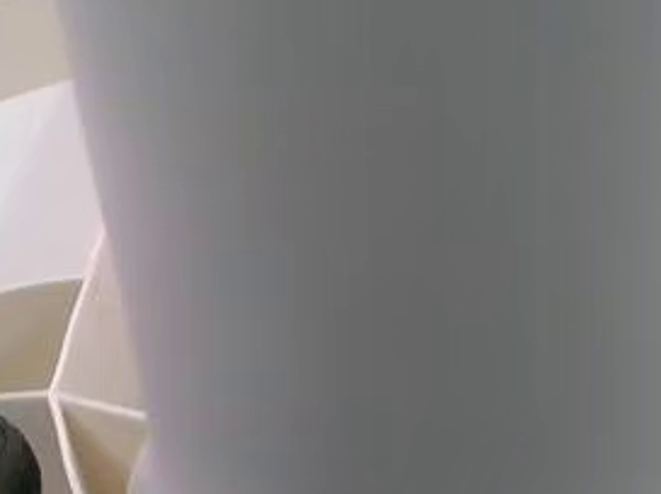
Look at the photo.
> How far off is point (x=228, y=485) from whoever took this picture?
Roughly 0.060m.
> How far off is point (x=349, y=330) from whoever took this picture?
Roughly 0.055m.
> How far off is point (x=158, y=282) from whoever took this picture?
Roughly 0.057m.
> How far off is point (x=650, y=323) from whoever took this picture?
Roughly 0.062m.
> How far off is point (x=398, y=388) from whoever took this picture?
Roughly 0.056m.
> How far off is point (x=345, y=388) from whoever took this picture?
Roughly 0.056m.
